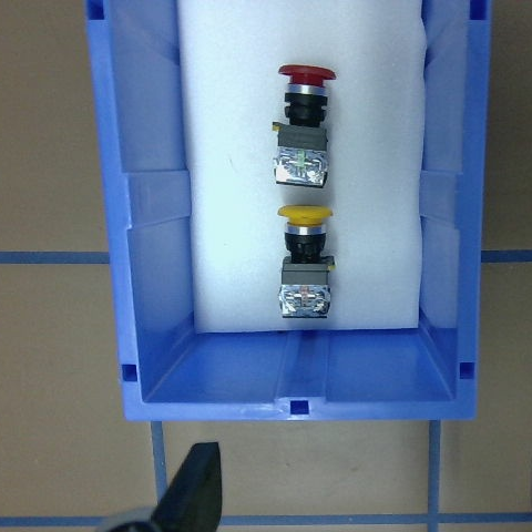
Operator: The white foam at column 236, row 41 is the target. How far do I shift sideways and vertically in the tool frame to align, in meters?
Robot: 0.087 m left, then 0.191 m up.
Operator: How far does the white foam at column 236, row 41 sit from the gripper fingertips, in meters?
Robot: 0.304 m.
